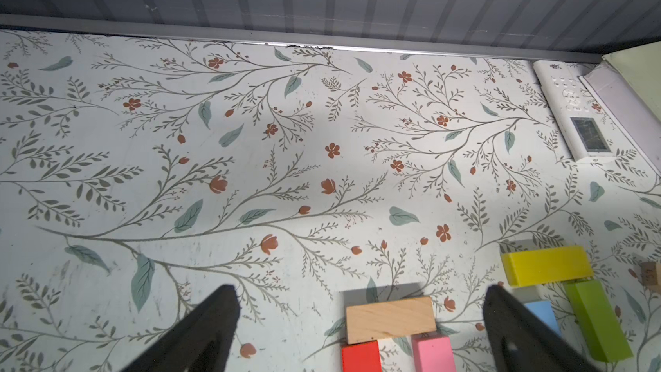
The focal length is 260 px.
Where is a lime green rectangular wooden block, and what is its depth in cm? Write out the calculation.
Position in the image: (603, 335)
Opposite edges: (580, 326), (614, 313)
Size in pixels = sqrt((614 - 580)^2 + (326 - 313)^2) = 36 px
Real size: about 3.4 cm
Depth = focal length * real size / size in pixels = 260 * 3.4 / 36 = 24.6 cm
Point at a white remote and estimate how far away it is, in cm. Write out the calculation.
Position in the image: (569, 98)
Opposite edges: (556, 61), (591, 162)
Size in pixels = sqrt((591 - 556)^2 + (162 - 61)^2) = 107 px
Real size: about 15.3 cm
Depth = focal length * real size / size in pixels = 260 * 15.3 / 107 = 37.2 cm
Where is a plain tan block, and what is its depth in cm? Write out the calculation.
Position in the image: (379, 320)
Opposite edges: (347, 325), (433, 312)
Size in pixels = sqrt((433 - 347)^2 + (325 - 312)^2) = 87 px
Real size: about 7.5 cm
Depth = focal length * real size / size in pixels = 260 * 7.5 / 87 = 22.4 cm
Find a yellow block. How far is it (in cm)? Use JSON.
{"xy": [535, 267], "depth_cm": 26.0}
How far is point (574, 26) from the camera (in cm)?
43.7
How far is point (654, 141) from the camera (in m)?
0.356
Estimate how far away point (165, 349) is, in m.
0.065
